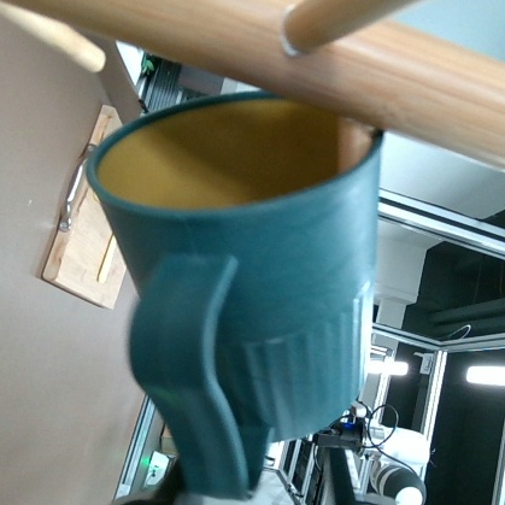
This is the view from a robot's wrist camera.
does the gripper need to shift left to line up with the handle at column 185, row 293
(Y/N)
Y
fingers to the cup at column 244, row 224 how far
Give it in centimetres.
Looks like 10cm.
